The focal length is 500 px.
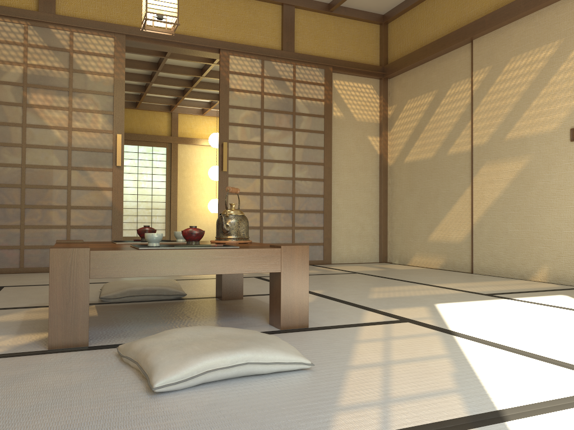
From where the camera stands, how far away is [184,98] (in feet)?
31.8

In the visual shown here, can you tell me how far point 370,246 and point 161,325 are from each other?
4.12 m

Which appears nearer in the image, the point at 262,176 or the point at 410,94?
the point at 262,176

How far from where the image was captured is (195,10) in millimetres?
5155

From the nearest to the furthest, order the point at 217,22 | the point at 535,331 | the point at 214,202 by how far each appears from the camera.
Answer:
the point at 535,331 → the point at 217,22 → the point at 214,202

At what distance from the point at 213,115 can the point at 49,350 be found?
391 inches

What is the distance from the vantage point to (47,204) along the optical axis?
4481 mm

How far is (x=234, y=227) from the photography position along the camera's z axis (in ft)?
8.35

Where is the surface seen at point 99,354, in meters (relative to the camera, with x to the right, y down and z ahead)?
(-0.63, 0.47, 1.66)

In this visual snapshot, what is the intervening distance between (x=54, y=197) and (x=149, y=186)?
20.7 feet

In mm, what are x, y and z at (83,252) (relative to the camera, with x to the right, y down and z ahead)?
(-721, 132, 1764)

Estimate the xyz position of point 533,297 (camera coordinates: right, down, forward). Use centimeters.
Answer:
(152, 51, 306)

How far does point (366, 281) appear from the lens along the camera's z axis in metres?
3.86

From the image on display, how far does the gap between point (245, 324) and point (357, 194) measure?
394cm

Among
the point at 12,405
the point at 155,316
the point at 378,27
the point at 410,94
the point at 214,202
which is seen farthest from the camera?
the point at 214,202

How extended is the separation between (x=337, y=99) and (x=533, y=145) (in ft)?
7.76

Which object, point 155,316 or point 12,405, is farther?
point 155,316

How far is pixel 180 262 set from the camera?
6.23 ft

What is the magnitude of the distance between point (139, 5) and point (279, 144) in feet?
6.46

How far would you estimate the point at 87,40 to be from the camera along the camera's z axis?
4.64 m

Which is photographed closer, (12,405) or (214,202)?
(12,405)

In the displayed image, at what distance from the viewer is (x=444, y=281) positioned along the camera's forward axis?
393 centimetres

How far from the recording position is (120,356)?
164 cm
